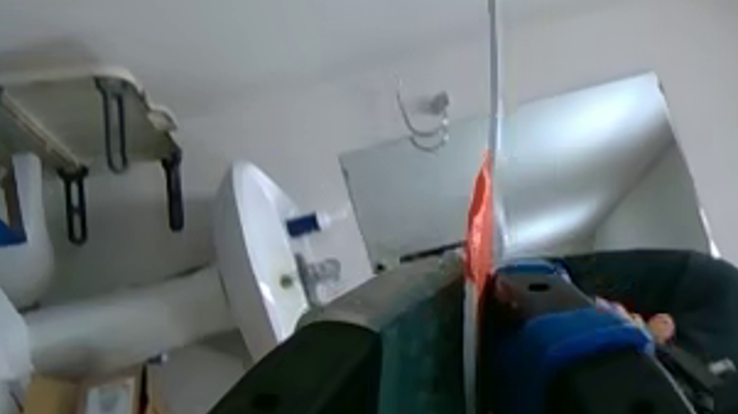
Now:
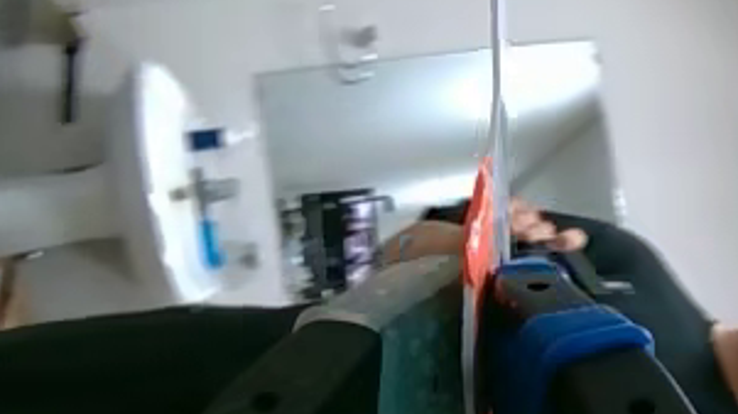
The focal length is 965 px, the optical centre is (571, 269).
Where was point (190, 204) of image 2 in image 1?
[297, 288]
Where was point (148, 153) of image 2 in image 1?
[252, 246]
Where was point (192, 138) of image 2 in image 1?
[288, 226]
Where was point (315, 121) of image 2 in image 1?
[402, 191]
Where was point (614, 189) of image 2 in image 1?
[698, 213]
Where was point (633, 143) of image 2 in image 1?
[712, 164]
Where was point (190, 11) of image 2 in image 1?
[272, 107]
